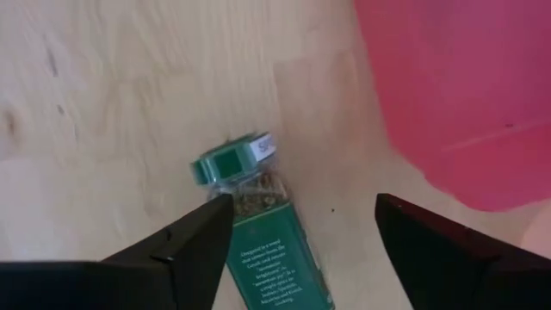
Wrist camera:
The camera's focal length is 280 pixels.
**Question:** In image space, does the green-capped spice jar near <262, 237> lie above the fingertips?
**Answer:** No.

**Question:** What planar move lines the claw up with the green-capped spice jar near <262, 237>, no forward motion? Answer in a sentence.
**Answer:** Shift 1.8 cm to the left and 2.7 cm down.

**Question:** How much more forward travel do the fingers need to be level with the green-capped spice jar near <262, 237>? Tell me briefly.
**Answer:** Still 1.4 cm.

